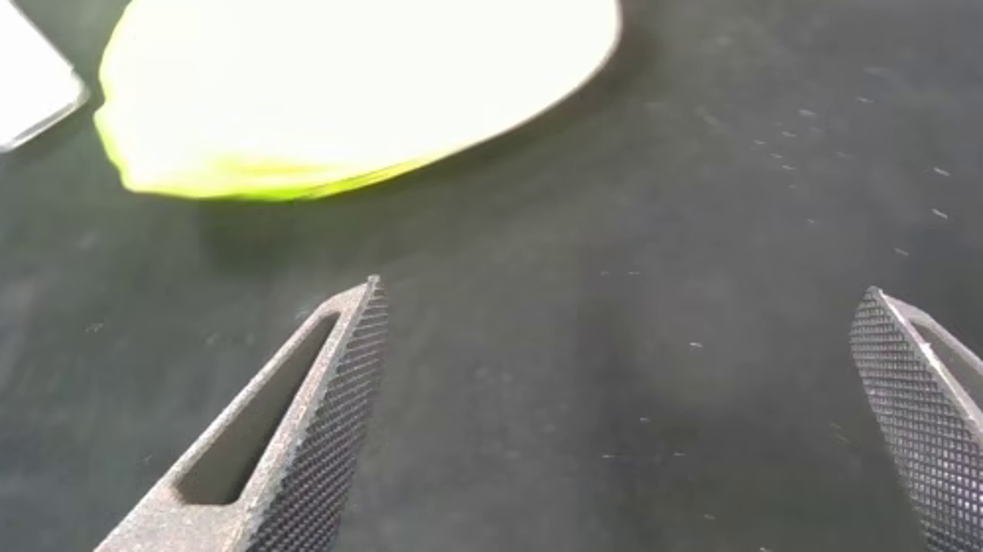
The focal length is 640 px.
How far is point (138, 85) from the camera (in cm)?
18.9
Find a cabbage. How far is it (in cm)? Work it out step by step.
Pixel: (341, 75)
Opposite edges: (103, 87), (578, 87)
Apparent span = 578 - 103 = 475 px
Real span ≈ 14.8 cm
Depth = focal length · real span / apparent span = 640 · 14.8 / 475 = 19.9 cm
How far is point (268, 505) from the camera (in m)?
0.079
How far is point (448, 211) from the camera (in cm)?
22.6
